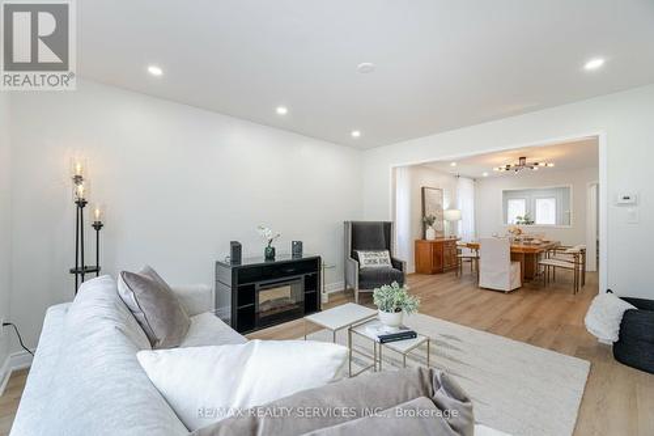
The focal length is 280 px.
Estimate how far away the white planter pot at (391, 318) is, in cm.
205.3
